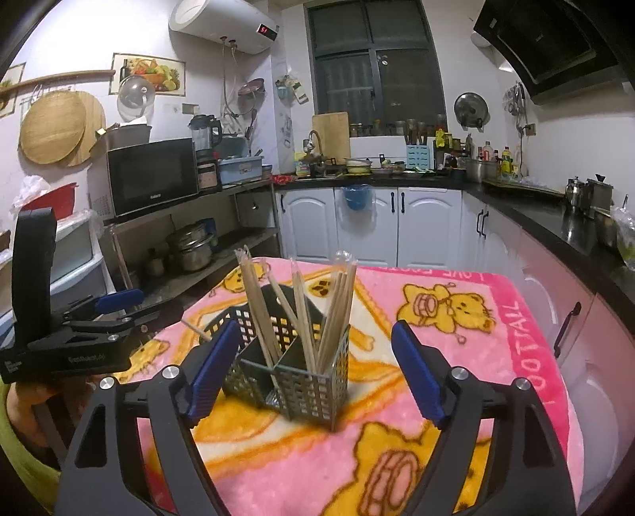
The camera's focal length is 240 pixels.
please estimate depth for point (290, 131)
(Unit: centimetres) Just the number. 195.6
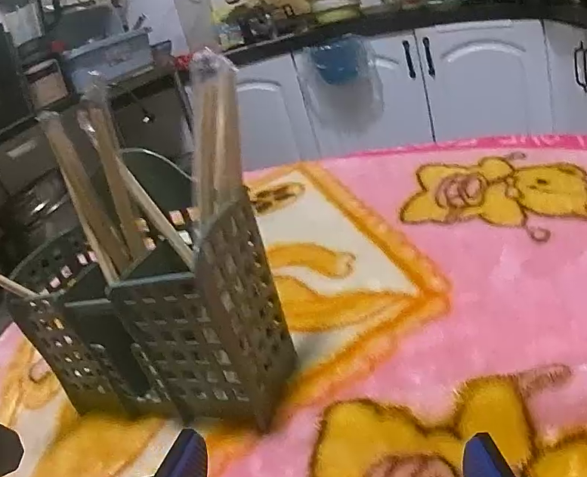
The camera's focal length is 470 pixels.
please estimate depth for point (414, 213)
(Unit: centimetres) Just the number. 44.3
